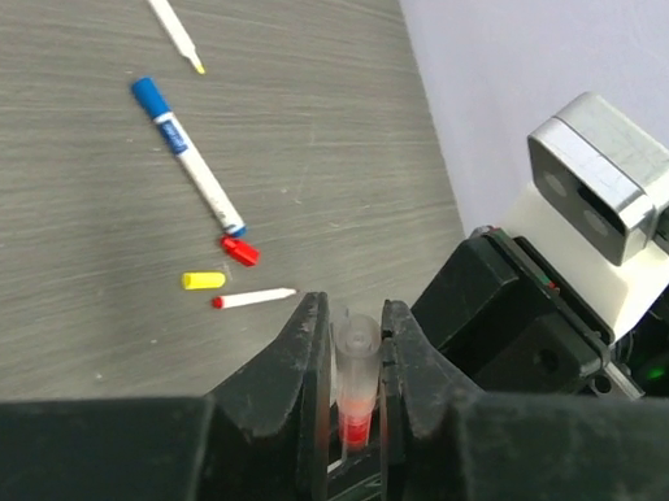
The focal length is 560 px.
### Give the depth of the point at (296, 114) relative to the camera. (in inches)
The camera sees the point at (296, 114) at a depth of 22.2 inches.

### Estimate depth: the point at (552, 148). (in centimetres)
The camera is separated from the point at (552, 148) by 15.8 centimetres.

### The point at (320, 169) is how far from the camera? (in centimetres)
From where the picture was taken, the point at (320, 169) is about 56.9 centimetres away.

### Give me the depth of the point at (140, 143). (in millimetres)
The point at (140, 143) lies at roughly 436 millimetres from the camera.

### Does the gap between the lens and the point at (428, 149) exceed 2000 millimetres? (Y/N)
N

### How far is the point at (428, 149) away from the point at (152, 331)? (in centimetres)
Taking depth into account, the point at (428, 149) and the point at (152, 331) are 44.3 centimetres apart.

